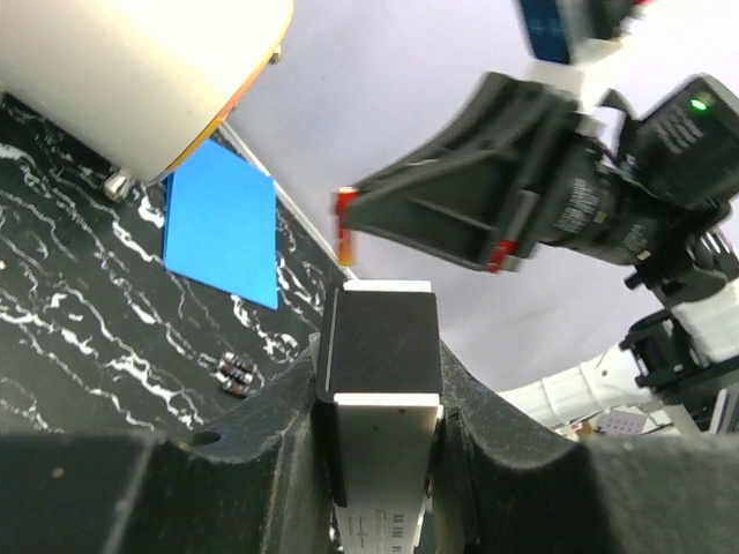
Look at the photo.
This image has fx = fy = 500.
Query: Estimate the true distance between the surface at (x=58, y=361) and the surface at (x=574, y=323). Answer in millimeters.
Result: About 774 mm
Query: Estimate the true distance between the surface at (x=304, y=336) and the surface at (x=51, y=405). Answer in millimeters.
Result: About 324 mm
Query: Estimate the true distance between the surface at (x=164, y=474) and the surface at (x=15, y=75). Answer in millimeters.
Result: About 501 mm
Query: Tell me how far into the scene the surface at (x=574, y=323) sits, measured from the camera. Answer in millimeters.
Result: About 875 mm
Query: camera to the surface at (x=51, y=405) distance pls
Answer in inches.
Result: About 15.2 in
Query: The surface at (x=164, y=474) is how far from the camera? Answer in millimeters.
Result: About 38 mm
